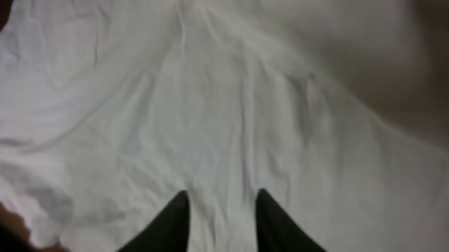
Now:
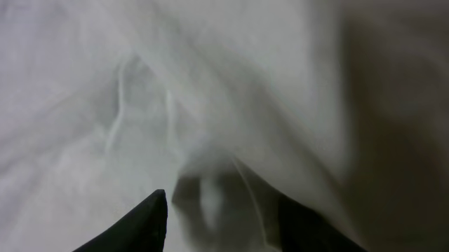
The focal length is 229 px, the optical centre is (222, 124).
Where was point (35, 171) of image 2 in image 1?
[150, 77]
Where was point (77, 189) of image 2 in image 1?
[173, 78]
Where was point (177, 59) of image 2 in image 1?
out of view
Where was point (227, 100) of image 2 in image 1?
out of view
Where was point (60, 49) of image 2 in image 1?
[143, 10]
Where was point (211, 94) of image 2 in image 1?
[226, 0]
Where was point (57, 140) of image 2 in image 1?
[156, 57]
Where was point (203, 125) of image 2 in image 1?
[226, 18]
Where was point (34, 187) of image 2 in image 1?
[152, 85]
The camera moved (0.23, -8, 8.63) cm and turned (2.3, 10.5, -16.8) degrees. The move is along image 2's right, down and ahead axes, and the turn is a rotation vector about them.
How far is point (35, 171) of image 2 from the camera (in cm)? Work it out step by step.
Same point in image 1: (150, 77)
Lens distortion: small
Corrected for the turn = (150, 77) rotated by (-2.3, -10.5, 16.8) degrees = (119, 57)
Disparity in y = 57 - 171 = -114 px
Pixels from centre = 57 - 124 = -67 px
Depth = (focal length * move down - pixels from centre * move ahead) / disparity = (229 * (-8) - (-67) * 8.63) / (-114) = (-1832 - (-578.21)) / (-114) = -1253.79 / (-114) = 11.0 cm
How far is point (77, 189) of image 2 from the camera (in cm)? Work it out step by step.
Same point in image 1: (173, 78)
Lens distortion: small
Corrected for the turn = (173, 78) rotated by (-2.3, -10.5, 16.8) degrees = (143, 66)
Disparity in y = 66 - 189 = -123 px
Pixels from centre = 66 - 124 = -58 px
Depth = (focal length * move down - pixels from centre * move ahead) / disparity = (229 * (-8) - (-58) * 8.63) / (-123) = (-1832 - (-500.54)) / (-123) = -1331.46 / (-123) = 10.8 cm
